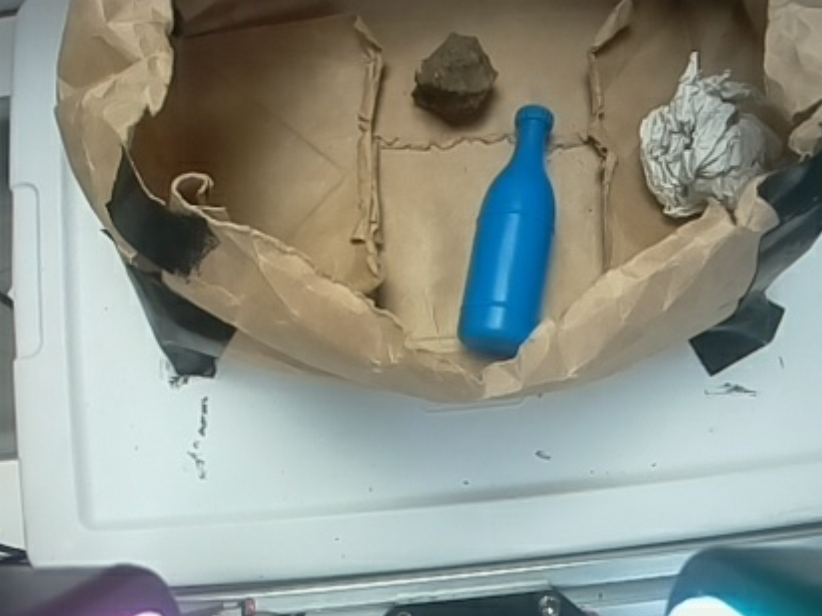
* **breadth of the rock at [457, 78]:** 3.1 cm
* **viewer distance to the white tray:** 29.3 cm
